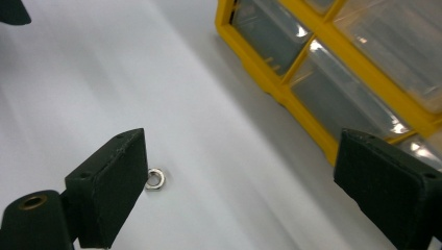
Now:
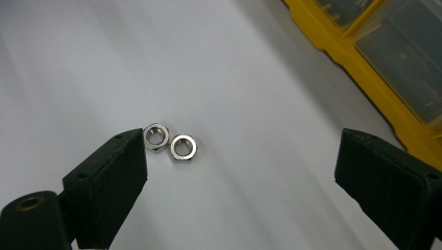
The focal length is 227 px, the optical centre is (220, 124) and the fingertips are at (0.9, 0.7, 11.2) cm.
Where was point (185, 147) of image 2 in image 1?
[155, 179]
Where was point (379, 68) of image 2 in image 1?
[309, 107]
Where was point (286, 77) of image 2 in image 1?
[239, 117]
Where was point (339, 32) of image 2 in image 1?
[278, 80]
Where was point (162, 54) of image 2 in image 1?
[136, 102]
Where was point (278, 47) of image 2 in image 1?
[233, 92]
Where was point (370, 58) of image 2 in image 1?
[302, 100]
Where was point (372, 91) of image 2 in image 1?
[306, 125]
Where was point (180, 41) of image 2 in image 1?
[152, 90]
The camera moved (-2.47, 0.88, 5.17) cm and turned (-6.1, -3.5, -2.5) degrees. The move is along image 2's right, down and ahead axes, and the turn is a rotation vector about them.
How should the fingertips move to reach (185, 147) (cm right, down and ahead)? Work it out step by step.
In image 1: (155, 179)
Lens distortion: small
Corrected for the turn = (155, 179) rotated by (6.1, 3.5, 2.5) degrees = (169, 151)
Shift in x = 169 - 185 = -16 px
Pixels from centre = 169 - 220 = -51 px
Depth = (focal length × move right - pixels from centre × move ahead) / shift = (227 × (-2.47) - (-51) × 5.17) / (-16) = (-560.69 - (-263.67)) / (-16) = -297.02 / (-16) = 18.6 cm
Right of the camera = (x - centre x) × depth / focal length = (185 - 220) × 18.6 / 227 = -2.9 cm
Down from the camera = (y - centre y) × depth / focal length = (147 - 124) × 18.6 / 227 = 1.9 cm
Offset = (right, down, depth) - fingertips = (-2.9, 1.9, 18.6) - (0.9, 0.7, 11.2) = (-3.8, 1.2, 7.4) cm
Between the fingers? no
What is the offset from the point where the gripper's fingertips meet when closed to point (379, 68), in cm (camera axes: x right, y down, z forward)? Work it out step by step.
In image 1: (309, 107)
Lens distortion: small
Corrected for the turn = (309, 107) rotated by (6.1, 3.5, 2.5) degrees = (328, 86)
Shift in x = 328 - 379 = -51 px
Pixels from centre = 328 - 220 = 108 px
Depth = (focal length × move right - pixels from centre × move ahead) / shift = (227 × (-2.47) - 108 × 5.17) / (-51) = (-560.69 - 558.36) / (-51) = -1119.05 / (-51) = 21.9 cm
Right of the camera ≈ 15.5 cm
Down from the camera ≈ -5.5 cm
Offset = (right, down, depth) - fingertips = (15.5, -5.5, 21.9) - (0.9, 0.7, 11.2) = (14.6, -6.2, 10.7) cm
Between the fingers? no
